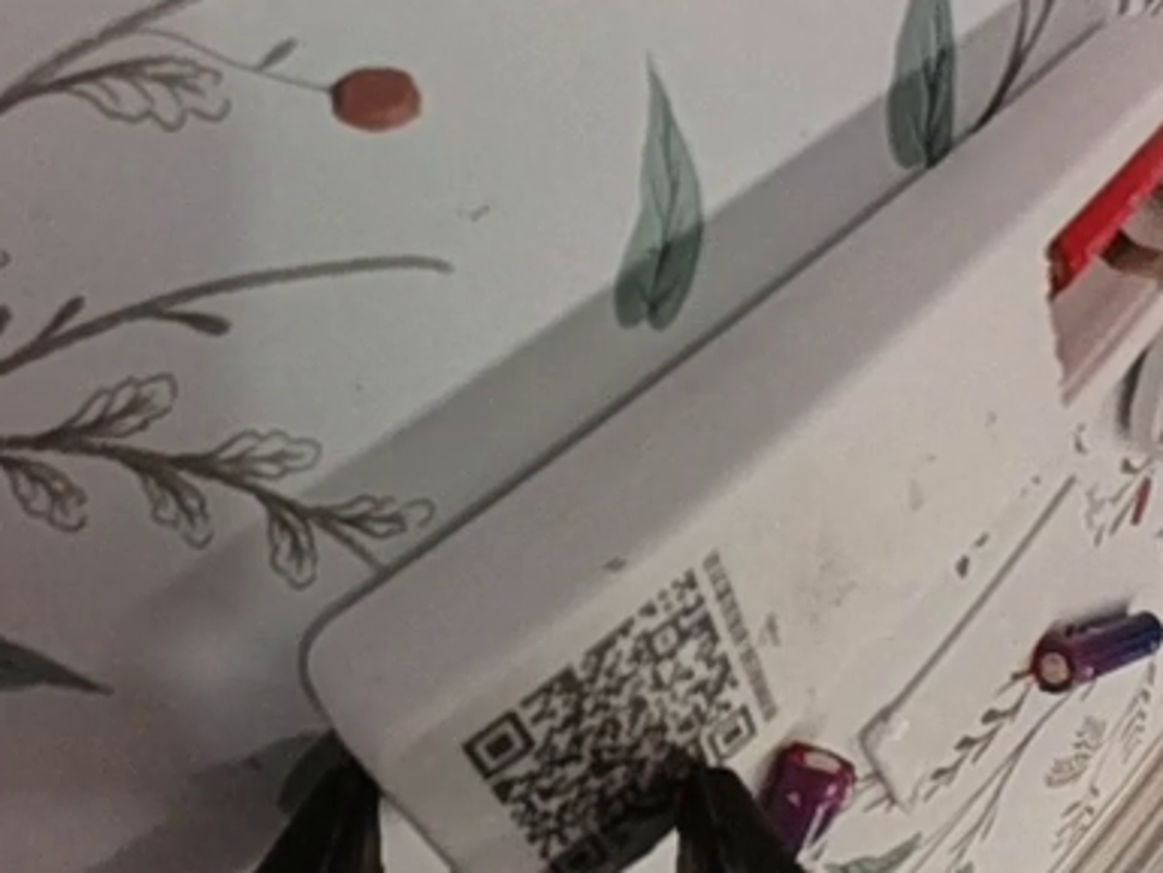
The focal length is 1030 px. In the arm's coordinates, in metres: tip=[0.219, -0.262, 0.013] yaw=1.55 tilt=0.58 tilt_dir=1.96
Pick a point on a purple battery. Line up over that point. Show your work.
Purple battery: pixel (1076, 650)
Spot straight below the gripper: (531, 809)
Offset right in the picture ≈ 0.122 m
Offset up in the picture ≈ -0.032 m (measured in the arm's xy plane; from this camera angle, the point appears above the landing spot)
Picture right, in the arm's axes = (cos(yaw), sin(yaw)) = (cos(1.55), sin(1.55)) = (0.021, 1.000)
Picture up, in the arm's axes = (-sin(yaw), cos(yaw)) = (-1.000, 0.021)
Move = offset right × picture right + offset up × picture up = 0.122 × (0.021, 1.000) + (-0.032) × (-1.000, 0.021) = (0.035, 0.121) m
Target = tip + move = (0.219, -0.262) + (0.035, 0.121) = (0.254, -0.141) m
Distance to move = √(0.035² + 0.121²) = 0.126 m
Lined up before the move (within 0.02 m)? 0.126 ≥ 0.02, so no
